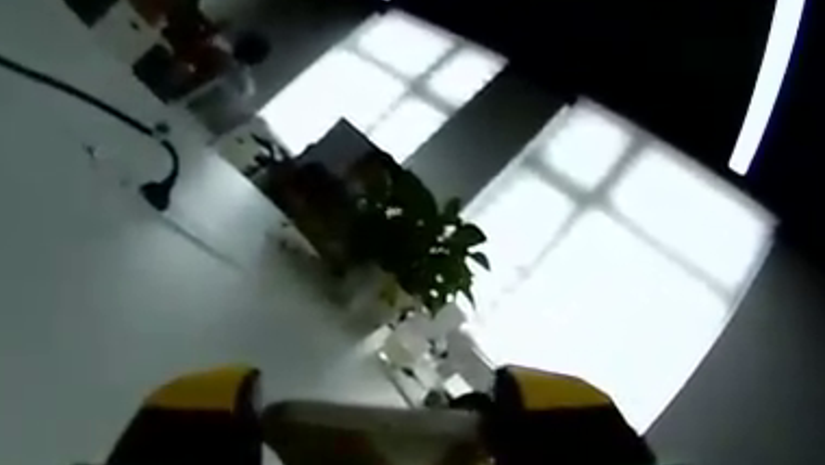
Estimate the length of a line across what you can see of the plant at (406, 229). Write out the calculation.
Physical span ≈ 33.3 cm
Edges: (360, 197), (472, 276)
Span in the image = sqrt((472 - 360)^2 + (276 - 197)^2) = 137 px
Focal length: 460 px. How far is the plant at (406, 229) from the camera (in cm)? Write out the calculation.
Depth = focal length * physical span / span in the image = 460 * 33.3 / 137 = 111.8 cm
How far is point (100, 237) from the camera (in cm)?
29.4
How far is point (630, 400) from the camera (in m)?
1.880
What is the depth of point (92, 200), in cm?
32.3
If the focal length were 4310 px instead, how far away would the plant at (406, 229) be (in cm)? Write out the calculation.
Depth = focal length * physical span / span in the image = 4310 * 33.3 / 137 = 1047.6 cm
